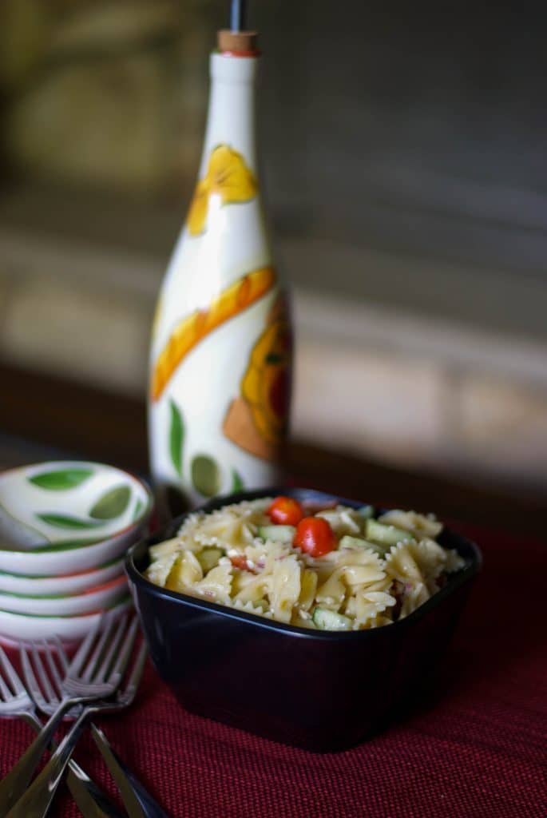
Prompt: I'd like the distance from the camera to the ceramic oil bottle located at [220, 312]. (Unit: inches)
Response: 35.4 in

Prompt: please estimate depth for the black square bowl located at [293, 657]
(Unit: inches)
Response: 28.7 in

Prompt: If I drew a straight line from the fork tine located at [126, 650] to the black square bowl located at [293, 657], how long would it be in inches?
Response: 4.9 in

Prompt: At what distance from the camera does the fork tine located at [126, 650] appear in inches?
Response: 32.3 in

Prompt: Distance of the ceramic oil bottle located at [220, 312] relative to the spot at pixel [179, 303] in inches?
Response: 1.0 in

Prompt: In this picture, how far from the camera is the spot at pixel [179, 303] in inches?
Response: 35.8 in

